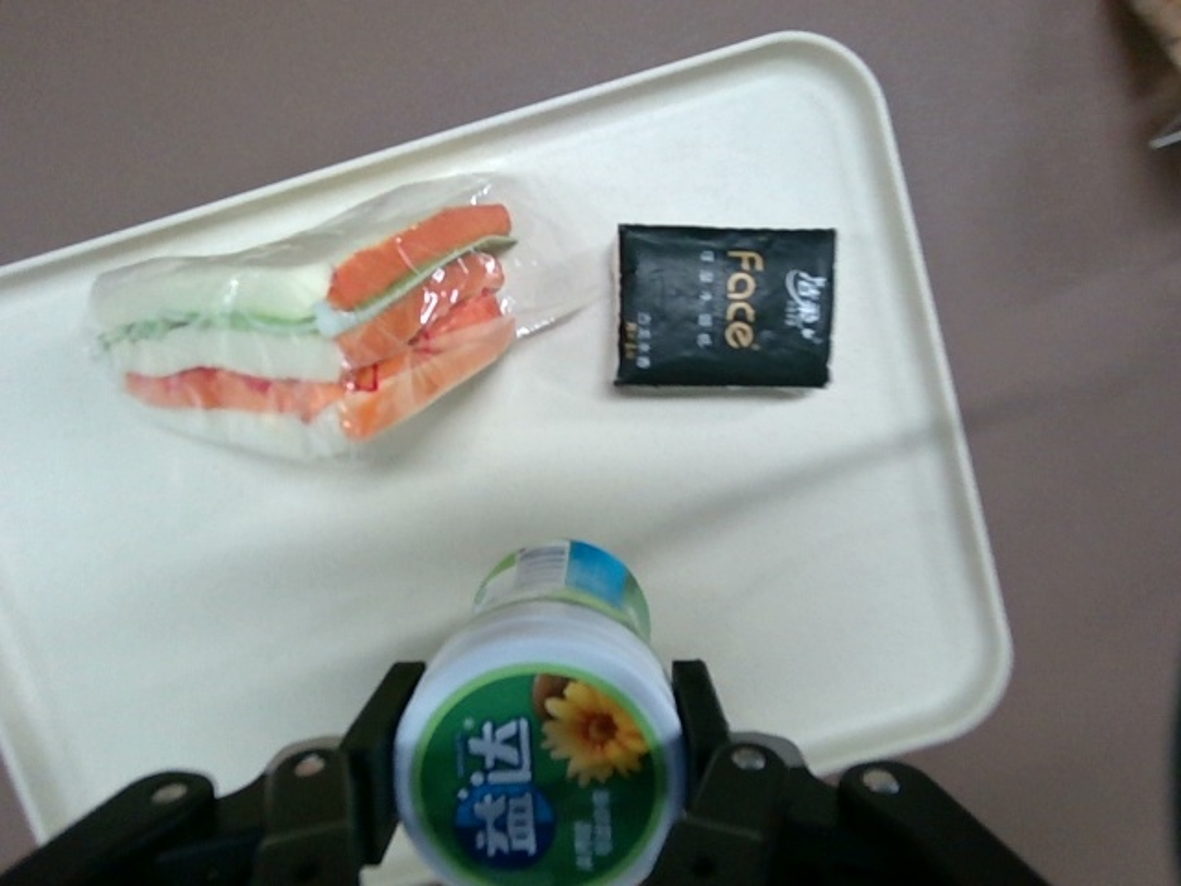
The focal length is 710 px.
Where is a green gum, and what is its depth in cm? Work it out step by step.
Position in the image: (539, 739)
Opposite edges: (405, 714), (676, 714)
Apparent size = 676 − 405 = 271 px
Real size ≈ 4.8 cm
Distance = focal length × real size / apparent size = 710 × 4.8 / 271 = 12.6 cm
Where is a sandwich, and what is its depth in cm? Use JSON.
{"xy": [314, 318], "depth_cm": 15.9}
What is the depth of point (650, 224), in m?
0.259
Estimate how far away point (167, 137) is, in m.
0.255
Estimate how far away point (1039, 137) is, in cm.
25.8
